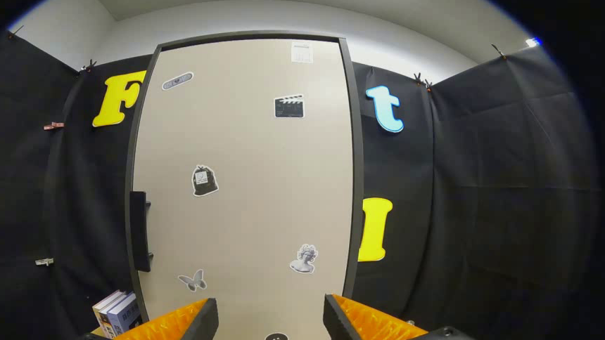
The scene depth at point x=178, y=280 is 9.8 inches.
The camera is separated from the dark handle located at x=138, y=230 by 9.6 inches.
Point x=289, y=326 appears at a camera distance of 10.1 inches.
The camera is separated from the tall beige shoe cabinet located at x=244, y=208 by 10.9 inches.
The real-world distance between the dark handle located at x=138, y=230 and point x=313, y=96 is approximately 12.7 inches.
The segment joining the tall beige shoe cabinet located at x=244, y=208 and point x=178, y=280 has a length of 6.2 inches.
Along the camera's viewing axis, point x=368, y=298 is 32.0 inches out.
